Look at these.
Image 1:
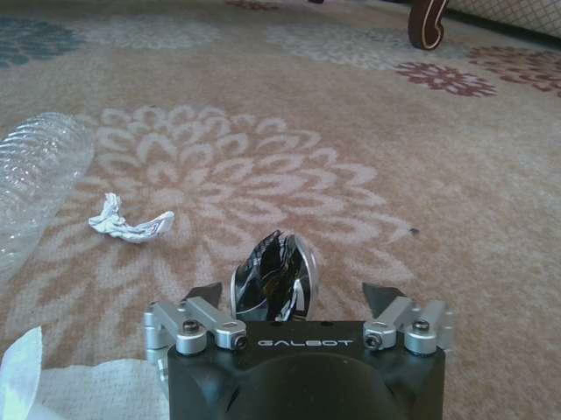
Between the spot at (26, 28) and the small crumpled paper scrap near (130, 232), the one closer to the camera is the small crumpled paper scrap near (130, 232).
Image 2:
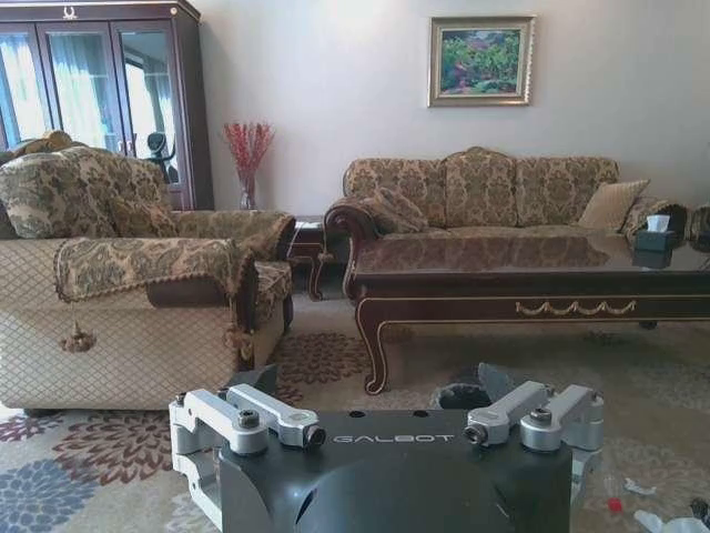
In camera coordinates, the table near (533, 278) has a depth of 1.603 m.
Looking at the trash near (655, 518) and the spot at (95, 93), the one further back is the spot at (95, 93).
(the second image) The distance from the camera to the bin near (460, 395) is 1.281 m.
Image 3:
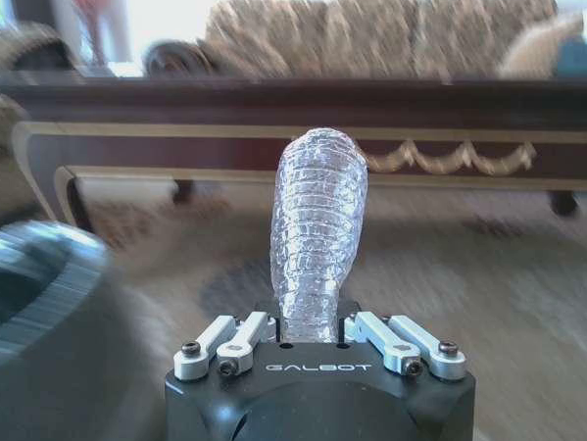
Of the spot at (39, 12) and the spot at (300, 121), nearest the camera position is the spot at (300, 121).
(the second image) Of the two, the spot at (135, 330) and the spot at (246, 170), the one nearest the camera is the spot at (135, 330).
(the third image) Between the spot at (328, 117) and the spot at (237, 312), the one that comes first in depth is the spot at (328, 117).
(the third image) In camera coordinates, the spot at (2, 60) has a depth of 1.262 m.
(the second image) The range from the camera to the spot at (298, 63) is 3.396 m.
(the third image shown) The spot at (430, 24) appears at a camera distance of 2.188 m.
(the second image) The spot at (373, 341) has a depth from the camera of 1.712 m.
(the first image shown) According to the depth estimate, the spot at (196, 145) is 0.400 m from the camera.
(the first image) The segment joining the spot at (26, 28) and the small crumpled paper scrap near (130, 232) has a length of 0.717 m.
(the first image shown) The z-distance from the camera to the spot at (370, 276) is 0.269 m.
